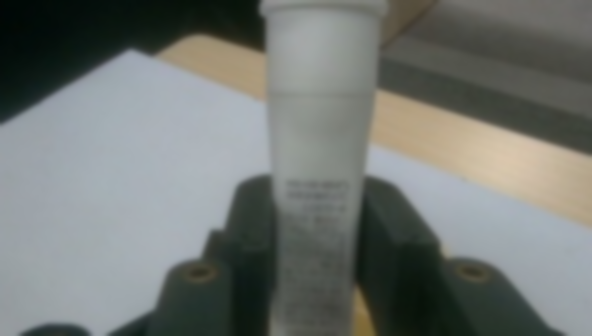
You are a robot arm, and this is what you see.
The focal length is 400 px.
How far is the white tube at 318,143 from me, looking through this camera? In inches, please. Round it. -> 3 inches.
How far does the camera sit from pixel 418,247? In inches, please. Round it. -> 3 inches.
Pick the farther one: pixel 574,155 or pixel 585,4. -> Pixel 585,4.
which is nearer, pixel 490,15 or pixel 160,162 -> Pixel 160,162.
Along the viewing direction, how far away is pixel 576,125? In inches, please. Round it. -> 54 inches.
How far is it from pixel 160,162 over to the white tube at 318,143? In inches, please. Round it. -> 11 inches.
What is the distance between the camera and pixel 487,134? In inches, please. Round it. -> 14 inches.
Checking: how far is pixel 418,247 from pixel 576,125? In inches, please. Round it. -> 62 inches.
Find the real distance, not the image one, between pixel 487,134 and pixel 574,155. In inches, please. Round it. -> 3 inches.
